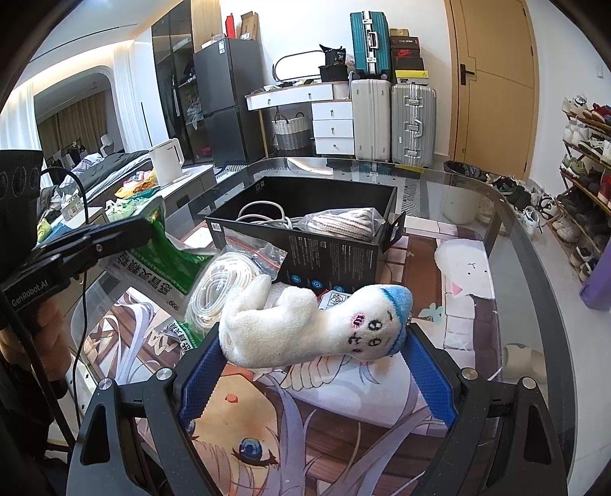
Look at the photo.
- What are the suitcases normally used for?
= They are used for carrying clothes and belongings when travelling.
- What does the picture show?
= A gripper's two jaws are around a white plush toy above a glass table with a black box, bagged white cables and an anime-style printed mat, in a room with suitcases, a fridge and a shoe rack.
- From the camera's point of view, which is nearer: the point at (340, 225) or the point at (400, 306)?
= point at (400, 306)
